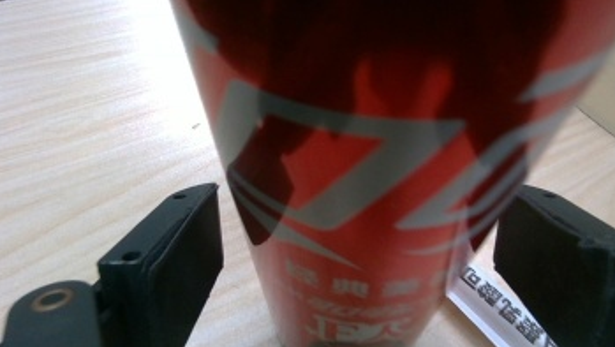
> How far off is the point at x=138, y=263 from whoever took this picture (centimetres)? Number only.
6.5
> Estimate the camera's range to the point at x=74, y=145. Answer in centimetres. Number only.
20.6
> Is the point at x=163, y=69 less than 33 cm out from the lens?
Yes.
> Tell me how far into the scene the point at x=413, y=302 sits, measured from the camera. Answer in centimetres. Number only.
7.3
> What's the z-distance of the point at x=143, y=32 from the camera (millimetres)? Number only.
273
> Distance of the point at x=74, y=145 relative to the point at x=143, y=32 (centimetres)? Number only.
10.7
